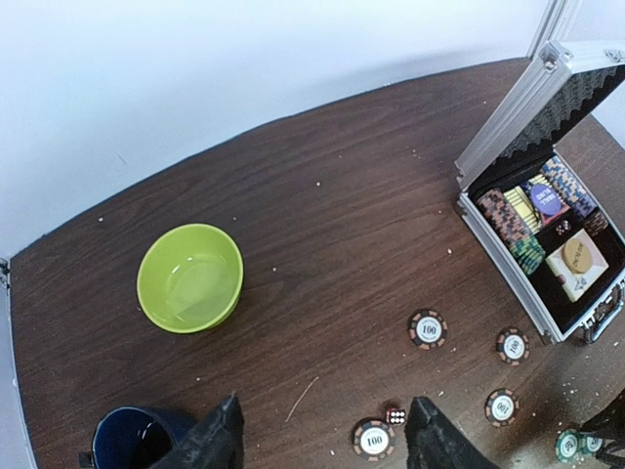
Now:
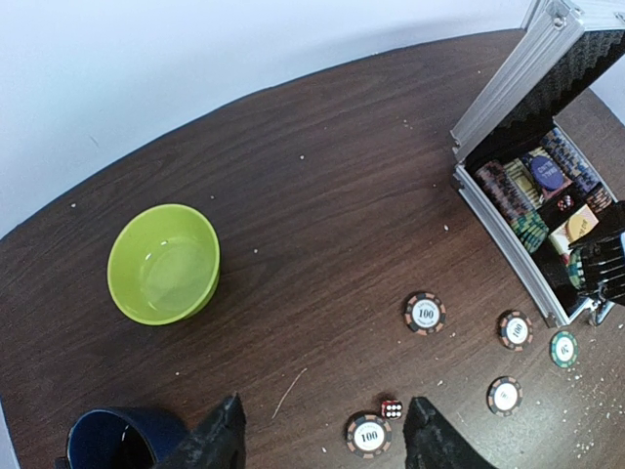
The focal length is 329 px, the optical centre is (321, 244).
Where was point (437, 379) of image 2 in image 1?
[439, 390]
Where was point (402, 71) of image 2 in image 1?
[412, 102]
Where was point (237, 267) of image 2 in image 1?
[257, 283]
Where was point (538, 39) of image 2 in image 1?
[533, 79]
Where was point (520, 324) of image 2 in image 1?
[517, 341]
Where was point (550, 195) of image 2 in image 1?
[548, 221]
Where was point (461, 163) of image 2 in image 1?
[464, 191]
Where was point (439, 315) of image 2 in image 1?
[442, 331]
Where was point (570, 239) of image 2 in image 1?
[566, 262]
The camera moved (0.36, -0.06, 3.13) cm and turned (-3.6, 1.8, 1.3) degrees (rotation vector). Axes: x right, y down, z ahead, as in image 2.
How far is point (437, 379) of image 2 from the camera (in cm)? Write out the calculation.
Match in image 1: (439, 390)
Lens distortion: too large to triangulate
Depth ≈ 27.5 cm
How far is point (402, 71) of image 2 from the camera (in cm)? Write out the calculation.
Match in image 1: (412, 102)
Lens distortion: too large to triangulate
Depth ≈ 43.4 cm
